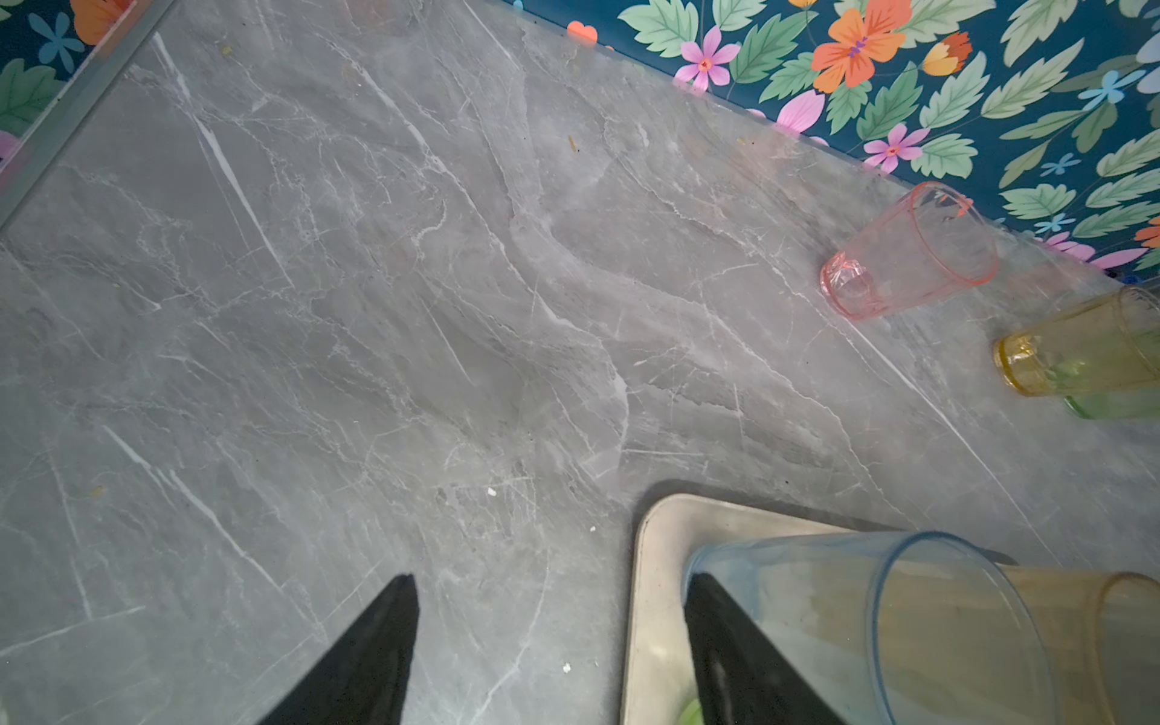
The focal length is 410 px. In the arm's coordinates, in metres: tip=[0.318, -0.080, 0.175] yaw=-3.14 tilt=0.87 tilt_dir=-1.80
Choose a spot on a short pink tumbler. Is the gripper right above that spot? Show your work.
Short pink tumbler: pixel (924, 252)
Where the gripper would land: (481, 561)
Error right in the image ~ 0.297 m
Error up in the image ~ 0.190 m
Image right, in the arm's axes = (cos(yaw), sin(yaw)) = (cos(-3.14), sin(-3.14)) = (-1.000, -0.002)
Image up, in the arm's axes = (-sin(yaw), cos(yaw)) = (0.002, -1.000)
Move = error right * image right + error up * image up = 0.297 * (-1.000, -0.002) + 0.190 * (0.002, -1.000) = (-0.297, -0.191) m
New position = tip + move = (0.318, -0.080) + (-0.297, -0.191) = (0.021, -0.271) m
Distance to move = sqrt((-0.297)**2 + (-0.191)**2) = 0.353 m
Lined up (within 0.02 m)? 0.353 >= 0.02, so no
